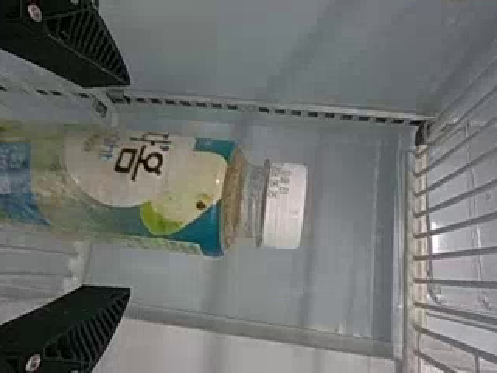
### check: width of the cap < 3 centimeters?
Yes.

### Check the length of the cap.
Approx. 3.7 centimeters.

